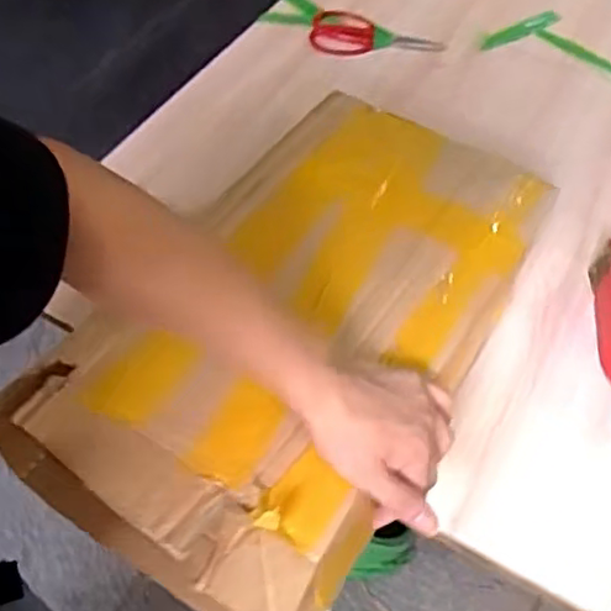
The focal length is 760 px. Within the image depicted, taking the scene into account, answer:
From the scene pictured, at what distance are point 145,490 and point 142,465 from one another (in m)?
0.020

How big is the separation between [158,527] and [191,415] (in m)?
0.087

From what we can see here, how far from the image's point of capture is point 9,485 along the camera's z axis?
1.469 meters

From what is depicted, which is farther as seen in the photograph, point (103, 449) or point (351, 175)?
point (351, 175)

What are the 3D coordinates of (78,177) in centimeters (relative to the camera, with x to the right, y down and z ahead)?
(-13.0, -7.3, 42.7)

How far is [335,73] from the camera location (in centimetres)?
105.6

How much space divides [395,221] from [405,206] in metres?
0.017

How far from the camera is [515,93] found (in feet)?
3.409

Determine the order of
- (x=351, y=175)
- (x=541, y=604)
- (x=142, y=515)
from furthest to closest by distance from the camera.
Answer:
1. (x=541, y=604)
2. (x=351, y=175)
3. (x=142, y=515)

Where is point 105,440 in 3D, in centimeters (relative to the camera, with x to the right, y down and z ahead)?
(-15.0, 10.1, 56.4)

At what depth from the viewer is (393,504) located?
54.7cm

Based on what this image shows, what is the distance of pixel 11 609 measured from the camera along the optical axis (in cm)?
64.1

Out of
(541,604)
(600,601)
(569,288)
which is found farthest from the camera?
(541,604)

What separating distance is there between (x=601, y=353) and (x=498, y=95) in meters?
0.436

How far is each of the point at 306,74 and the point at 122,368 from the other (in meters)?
0.605

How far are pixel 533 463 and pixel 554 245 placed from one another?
26.6 cm

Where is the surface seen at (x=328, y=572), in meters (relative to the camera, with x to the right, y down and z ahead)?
(0.017, 0.201, 0.582)

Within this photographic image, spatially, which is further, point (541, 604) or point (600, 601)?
point (541, 604)

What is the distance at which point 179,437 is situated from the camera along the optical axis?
56.8 cm

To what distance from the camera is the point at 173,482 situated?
0.543 metres

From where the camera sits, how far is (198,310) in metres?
0.487

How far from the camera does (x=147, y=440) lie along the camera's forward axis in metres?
0.565
